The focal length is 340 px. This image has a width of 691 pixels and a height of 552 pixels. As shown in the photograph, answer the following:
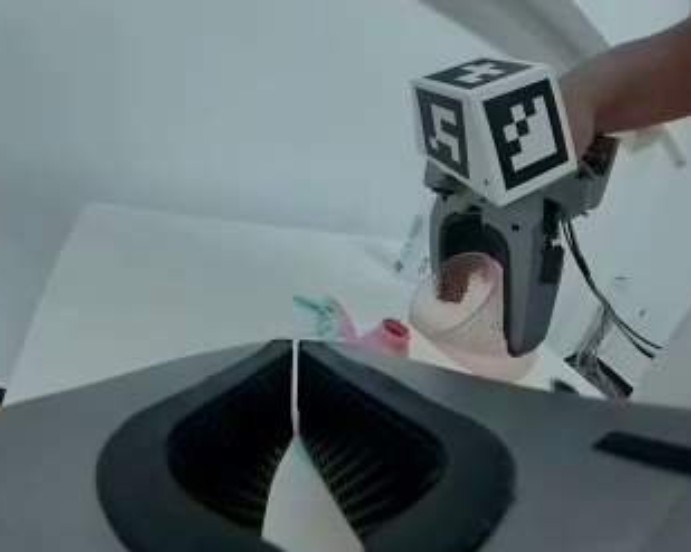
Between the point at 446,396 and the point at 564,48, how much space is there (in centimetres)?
120.2

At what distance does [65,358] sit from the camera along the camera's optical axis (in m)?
0.270

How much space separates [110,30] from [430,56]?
2.166 ft

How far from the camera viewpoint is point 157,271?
43.1cm

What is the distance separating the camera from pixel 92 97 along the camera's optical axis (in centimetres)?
41.7

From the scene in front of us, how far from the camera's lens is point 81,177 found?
48.6 cm

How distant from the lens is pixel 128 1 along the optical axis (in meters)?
0.351

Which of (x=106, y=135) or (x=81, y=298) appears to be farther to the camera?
(x=106, y=135)

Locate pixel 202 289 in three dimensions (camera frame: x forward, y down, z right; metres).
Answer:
(0.444, 0.025, -0.194)

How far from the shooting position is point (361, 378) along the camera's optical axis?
95 millimetres

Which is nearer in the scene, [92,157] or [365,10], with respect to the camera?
[92,157]

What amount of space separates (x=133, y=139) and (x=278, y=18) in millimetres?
352

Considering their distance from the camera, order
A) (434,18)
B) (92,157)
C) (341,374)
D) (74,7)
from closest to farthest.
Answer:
(341,374) → (74,7) → (92,157) → (434,18)

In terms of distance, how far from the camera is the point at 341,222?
786mm

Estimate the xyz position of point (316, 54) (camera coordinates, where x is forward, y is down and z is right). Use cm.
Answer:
(54.2, -41.6, -4.6)

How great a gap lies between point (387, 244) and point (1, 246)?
0.867 meters

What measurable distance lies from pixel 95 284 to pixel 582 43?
1300 millimetres

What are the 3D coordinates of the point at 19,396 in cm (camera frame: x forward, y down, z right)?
(21.8, 12.6, -27.0)

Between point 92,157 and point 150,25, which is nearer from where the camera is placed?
point 150,25

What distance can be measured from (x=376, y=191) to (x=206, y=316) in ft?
1.693

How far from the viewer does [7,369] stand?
634 mm

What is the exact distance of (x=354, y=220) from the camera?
800 mm

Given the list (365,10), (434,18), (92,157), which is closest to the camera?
(92,157)
